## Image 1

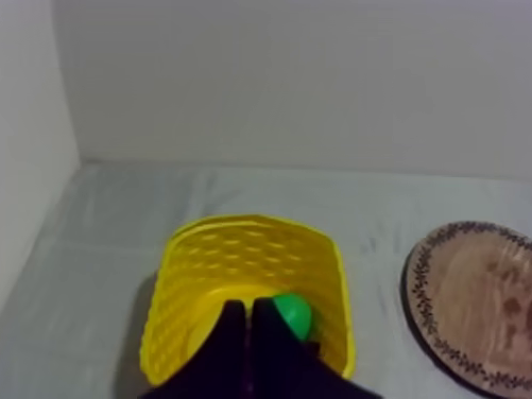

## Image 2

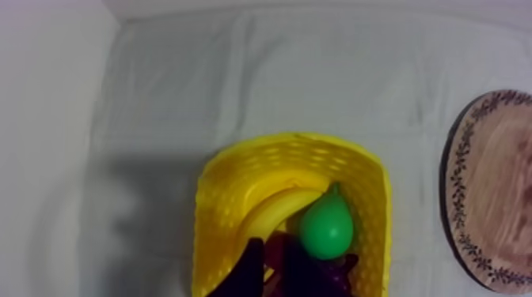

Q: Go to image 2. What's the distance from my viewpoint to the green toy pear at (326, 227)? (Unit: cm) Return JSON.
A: {"value_cm": 32}
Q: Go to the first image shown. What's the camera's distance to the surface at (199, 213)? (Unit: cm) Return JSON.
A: {"value_cm": 62}
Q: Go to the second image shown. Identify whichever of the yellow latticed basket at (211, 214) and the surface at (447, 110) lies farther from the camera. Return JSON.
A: {"value": "surface at (447, 110)"}
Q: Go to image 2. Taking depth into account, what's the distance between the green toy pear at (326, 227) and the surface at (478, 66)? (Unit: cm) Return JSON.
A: {"value_cm": 35}
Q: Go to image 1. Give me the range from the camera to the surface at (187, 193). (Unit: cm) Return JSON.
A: {"value_cm": 66}
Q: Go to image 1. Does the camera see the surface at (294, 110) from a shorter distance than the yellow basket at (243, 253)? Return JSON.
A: {"value": false}
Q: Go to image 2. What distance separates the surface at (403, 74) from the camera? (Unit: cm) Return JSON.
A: {"value_cm": 39}
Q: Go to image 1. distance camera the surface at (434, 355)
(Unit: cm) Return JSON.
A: {"value_cm": 43}
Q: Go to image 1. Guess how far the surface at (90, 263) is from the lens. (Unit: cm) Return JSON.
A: {"value_cm": 53}
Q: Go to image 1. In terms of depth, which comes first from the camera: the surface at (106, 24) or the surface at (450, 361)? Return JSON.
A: {"value": "surface at (450, 361)"}
